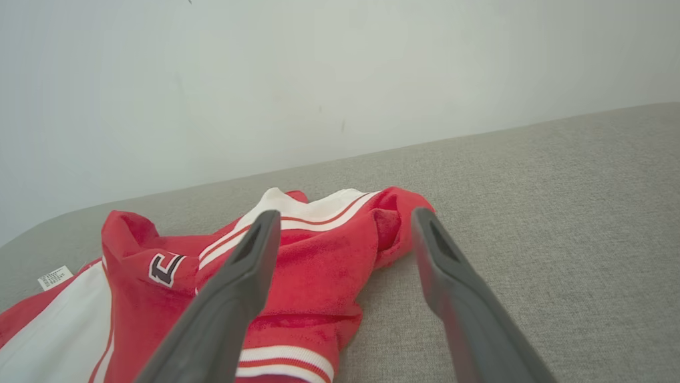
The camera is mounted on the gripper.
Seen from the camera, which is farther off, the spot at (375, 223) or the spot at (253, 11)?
Looks like the spot at (253, 11).
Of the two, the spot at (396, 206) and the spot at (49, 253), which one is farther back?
The spot at (49, 253) sits farther back.
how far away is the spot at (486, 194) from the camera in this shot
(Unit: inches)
Estimated at 10.7 in.
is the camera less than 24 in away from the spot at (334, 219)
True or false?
true
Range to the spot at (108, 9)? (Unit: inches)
22.4 in, roughly.
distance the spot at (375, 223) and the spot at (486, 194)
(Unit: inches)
~5.0 in
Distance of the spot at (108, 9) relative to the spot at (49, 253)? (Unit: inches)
About 16.5 in apart.
